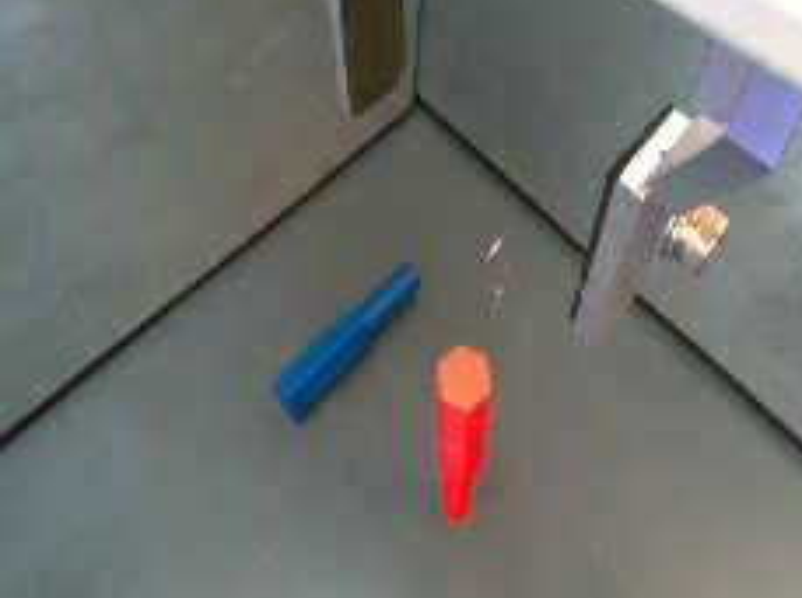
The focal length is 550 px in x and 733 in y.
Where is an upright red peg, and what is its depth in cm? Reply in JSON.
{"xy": [464, 435], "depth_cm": 22.0}
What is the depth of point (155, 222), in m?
0.338
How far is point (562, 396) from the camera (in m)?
0.324
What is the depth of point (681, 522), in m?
0.290
